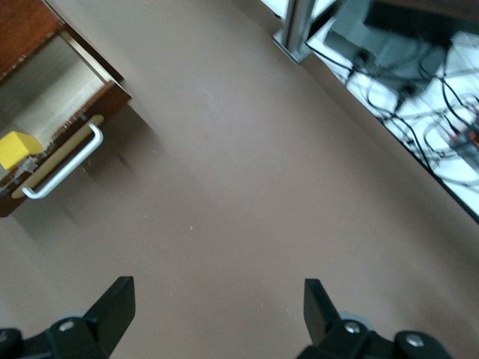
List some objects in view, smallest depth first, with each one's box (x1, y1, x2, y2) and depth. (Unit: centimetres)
- brown wooden drawer: [0, 0, 64, 81]; 47.1 cm
- yellow block: [0, 131, 43, 171]; 47.6 cm
- brown wooden drawer: [0, 28, 129, 217]; 53.2 cm

